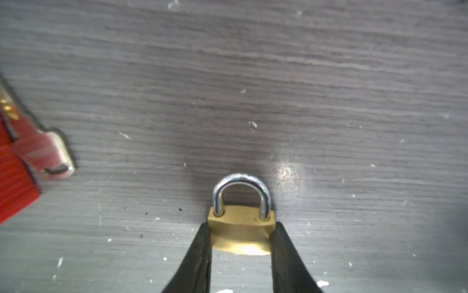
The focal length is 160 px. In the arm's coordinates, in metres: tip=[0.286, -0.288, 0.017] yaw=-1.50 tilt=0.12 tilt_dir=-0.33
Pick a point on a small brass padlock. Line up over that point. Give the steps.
Small brass padlock: pixel (242, 218)
Going straight down, the gripper lands at: (238, 234)
Error right in the picture ≈ 0.002 m
Error up in the picture ≈ 0.013 m
Picture right, in the arm's axes = (cos(yaw), sin(yaw)) = (cos(-1.50), sin(-1.50)) = (0.071, -0.997)
Picture up, in the arm's axes = (-sin(yaw), cos(yaw)) = (0.997, 0.071)
Move = error right · picture right + error up · picture up = 0.002 · (0.071, -0.997) + 0.013 · (0.997, 0.071) = (0.013, -0.001) m
Goal = tip + move = (0.286, -0.288) + (0.013, -0.001) = (0.299, -0.289) m
Distance to move = √(0.013² + (-0.001)²) = 0.013 m
Lined up before the move (within 0.02 m)? 0.013 < 0.02, so yes
